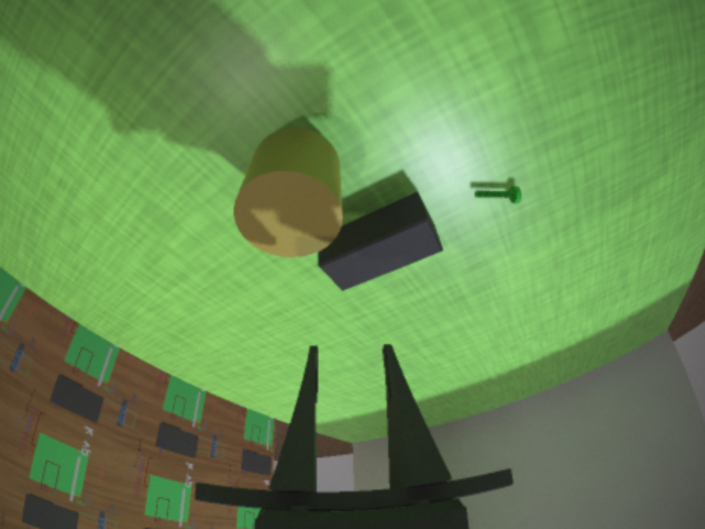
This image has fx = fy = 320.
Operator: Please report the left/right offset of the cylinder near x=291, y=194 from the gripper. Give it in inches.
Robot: Just about 0.8in to the left.
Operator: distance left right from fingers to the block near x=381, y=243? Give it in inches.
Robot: From here, 0.7in to the right.
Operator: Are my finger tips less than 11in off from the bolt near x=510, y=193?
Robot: Yes
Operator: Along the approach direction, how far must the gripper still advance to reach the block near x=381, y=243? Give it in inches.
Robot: 2.1in forward.
